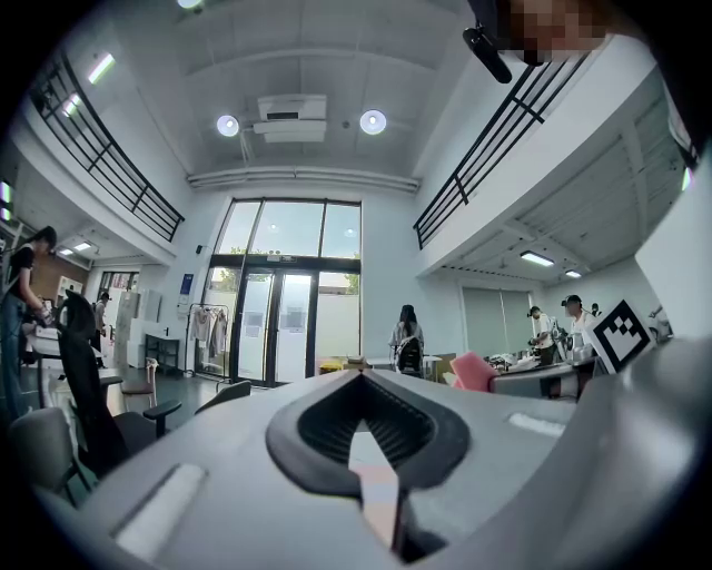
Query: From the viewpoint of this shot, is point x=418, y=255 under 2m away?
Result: No.
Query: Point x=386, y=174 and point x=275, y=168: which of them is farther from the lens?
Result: Point x=386, y=174.
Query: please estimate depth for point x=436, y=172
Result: 2.90m.
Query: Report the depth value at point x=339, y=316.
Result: 3.24m.
